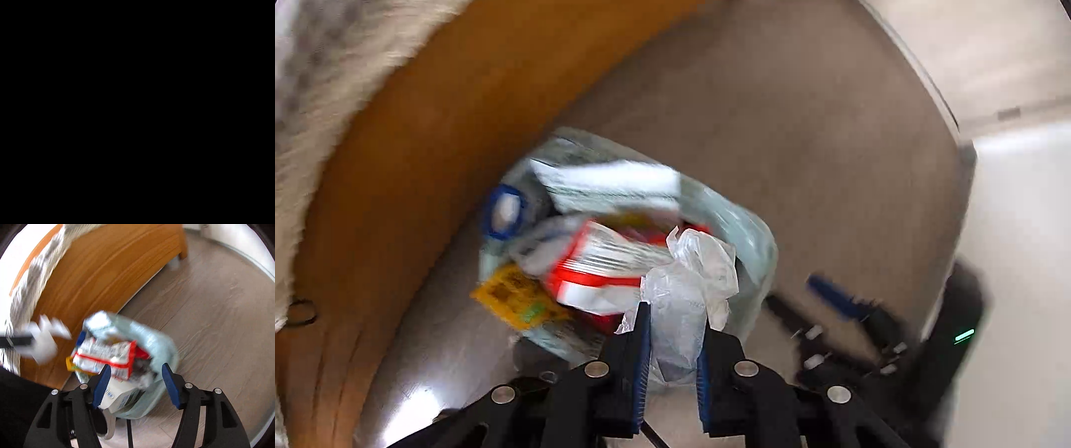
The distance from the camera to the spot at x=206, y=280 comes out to 37 centimeters.
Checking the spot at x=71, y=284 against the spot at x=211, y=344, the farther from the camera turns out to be the spot at x=211, y=344.
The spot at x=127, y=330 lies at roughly 22 centimeters from the camera.
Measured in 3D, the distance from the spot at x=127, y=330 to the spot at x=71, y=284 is 22 centimeters.
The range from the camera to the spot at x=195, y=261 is 42 centimeters.
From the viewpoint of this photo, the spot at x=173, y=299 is 41 centimeters away.
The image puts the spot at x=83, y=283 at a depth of 26 centimeters.
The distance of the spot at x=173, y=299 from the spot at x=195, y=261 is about 32 centimeters.
